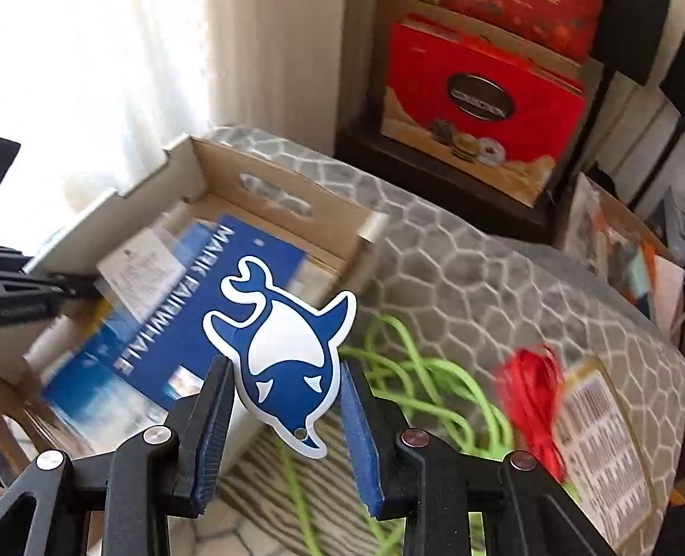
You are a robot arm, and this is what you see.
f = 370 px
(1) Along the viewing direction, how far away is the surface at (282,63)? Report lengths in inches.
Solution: Approx. 17.3 inches.
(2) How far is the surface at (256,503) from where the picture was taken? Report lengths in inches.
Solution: Approx. 7.0 inches.
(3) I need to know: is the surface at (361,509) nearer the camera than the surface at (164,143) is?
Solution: Yes.
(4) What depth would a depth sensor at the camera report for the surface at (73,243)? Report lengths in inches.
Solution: Approx. 8.0 inches.
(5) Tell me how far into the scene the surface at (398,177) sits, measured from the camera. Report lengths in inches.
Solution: Approx. 26.6 inches.
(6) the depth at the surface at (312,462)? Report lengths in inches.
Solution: Approx. 7.8 inches.
